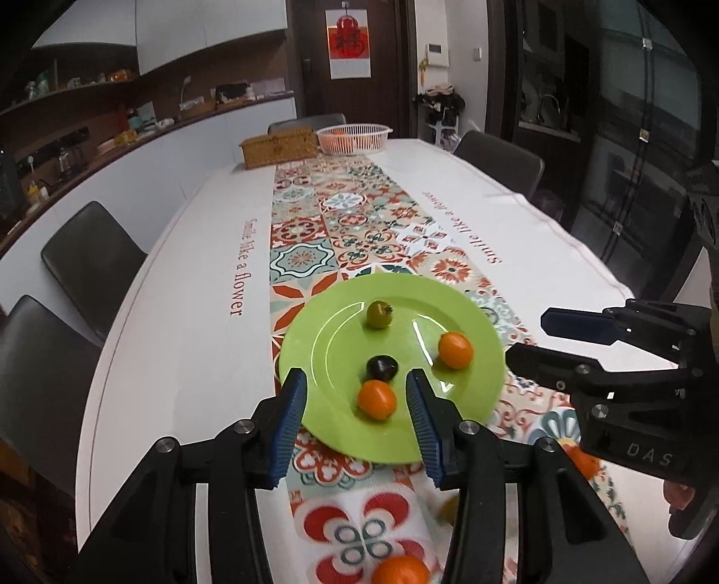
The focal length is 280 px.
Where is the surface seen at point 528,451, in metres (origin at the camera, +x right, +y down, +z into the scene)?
(0.056, 0.048, 0.069)

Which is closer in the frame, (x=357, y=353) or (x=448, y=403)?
(x=448, y=403)

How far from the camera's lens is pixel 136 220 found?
973 millimetres

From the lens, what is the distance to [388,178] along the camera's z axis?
0.64 m

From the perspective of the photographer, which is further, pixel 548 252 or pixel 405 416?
pixel 548 252

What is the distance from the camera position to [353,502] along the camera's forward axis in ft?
0.58

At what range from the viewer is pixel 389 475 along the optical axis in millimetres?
191

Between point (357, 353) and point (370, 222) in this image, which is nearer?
point (357, 353)

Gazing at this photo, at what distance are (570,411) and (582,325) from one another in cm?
15.1

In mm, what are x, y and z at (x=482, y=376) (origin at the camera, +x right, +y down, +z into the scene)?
(117, 66, 232)

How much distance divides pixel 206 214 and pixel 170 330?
377mm

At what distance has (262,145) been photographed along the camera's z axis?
76.7 centimetres

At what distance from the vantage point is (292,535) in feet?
0.51

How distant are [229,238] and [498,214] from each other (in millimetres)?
532

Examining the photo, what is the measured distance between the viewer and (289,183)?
654mm

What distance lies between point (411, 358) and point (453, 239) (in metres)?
0.25

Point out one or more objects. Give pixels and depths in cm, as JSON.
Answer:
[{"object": "green fruit", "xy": [380, 313], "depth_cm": 28.0}, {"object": "dark fruit", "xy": [381, 367], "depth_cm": 23.5}, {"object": "wicker box", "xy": [279, 147], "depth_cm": 78.5}, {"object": "green plate", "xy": [477, 382], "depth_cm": 23.0}]

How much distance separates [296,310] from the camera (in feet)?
1.07
